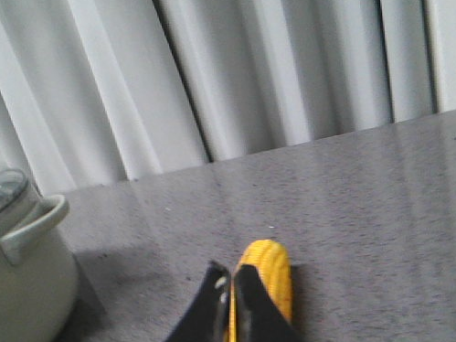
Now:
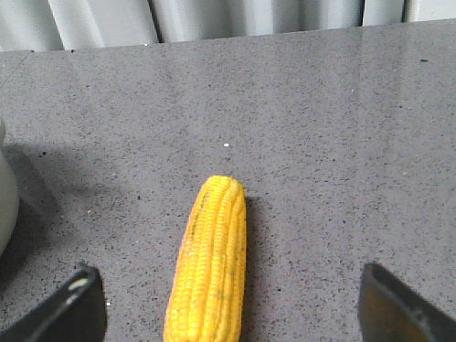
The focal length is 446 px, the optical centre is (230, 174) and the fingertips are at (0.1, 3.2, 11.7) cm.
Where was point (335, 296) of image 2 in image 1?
out of view
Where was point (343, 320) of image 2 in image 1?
out of view
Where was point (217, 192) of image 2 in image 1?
[260, 251]
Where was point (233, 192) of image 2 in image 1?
[275, 251]
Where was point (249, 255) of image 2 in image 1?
[296, 314]
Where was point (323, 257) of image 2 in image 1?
[374, 308]
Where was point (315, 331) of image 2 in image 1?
out of view
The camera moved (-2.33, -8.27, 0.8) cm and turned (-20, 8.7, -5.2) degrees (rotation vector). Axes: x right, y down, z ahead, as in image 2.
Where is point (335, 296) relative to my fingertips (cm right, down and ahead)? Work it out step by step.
Match in image 1: out of view, so can't triangulate
Depth by eye ~ 33.0 cm
Right of the camera = (x - centre x) * depth / focal length = (335 - 230) * 33.0 / 446 = 7.8 cm
Down from the camera = (y - centre y) * depth / focal length = (296 - 174) * 33.0 / 446 = 9.0 cm
From the fingertips = (right, down, depth) - fingertips = (7.8, 9.0, 33.0) - (0.1, 3.2, 11.7) = (7.7, 5.8, 21.3) cm
Between the fingers? no
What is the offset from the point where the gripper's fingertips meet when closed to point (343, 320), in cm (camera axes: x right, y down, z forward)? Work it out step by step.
Match in image 1: out of view, so can't triangulate
Depth by eye ~ 31.6 cm
Right of the camera = (x - centre x) * depth / focal length = (343 - 230) * 31.6 / 446 = 8.0 cm
Down from the camera = (y - centre y) * depth / focal length = (320 - 174) * 31.6 / 446 = 10.3 cm
From the fingertips = (right, down, depth) - fingertips = (8.0, 10.3, 31.6) - (0.1, 3.2, 11.7) = (7.9, 7.1, 19.9) cm
Between the fingers? no
